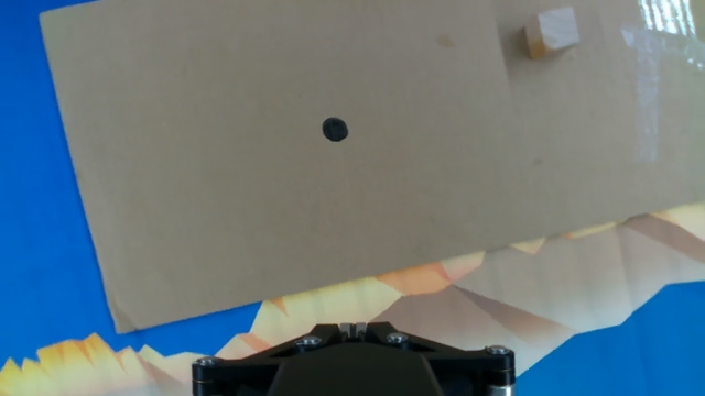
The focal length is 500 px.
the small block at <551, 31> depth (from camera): 0.406 m
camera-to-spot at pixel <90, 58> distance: 0.437 m
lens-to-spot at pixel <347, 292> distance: 0.442 m
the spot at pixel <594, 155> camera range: 0.440 m
